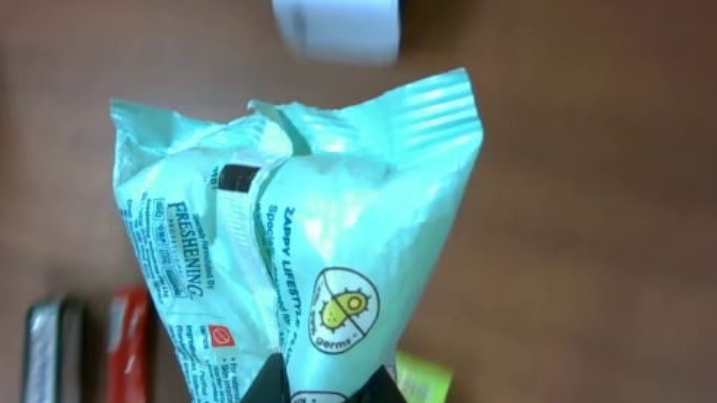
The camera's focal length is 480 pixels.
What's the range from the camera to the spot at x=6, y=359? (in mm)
Close to 351 mm.
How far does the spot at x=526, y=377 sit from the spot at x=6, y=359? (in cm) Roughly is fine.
It comes to 38 cm.
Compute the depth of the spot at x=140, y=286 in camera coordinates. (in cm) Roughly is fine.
Looks like 34 cm.
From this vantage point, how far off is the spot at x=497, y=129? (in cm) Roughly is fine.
Roughly 32 cm from the viewpoint.
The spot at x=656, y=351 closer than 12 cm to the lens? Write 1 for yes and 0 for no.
0
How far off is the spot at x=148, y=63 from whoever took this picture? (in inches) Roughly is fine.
Roughly 16 in from the viewpoint.
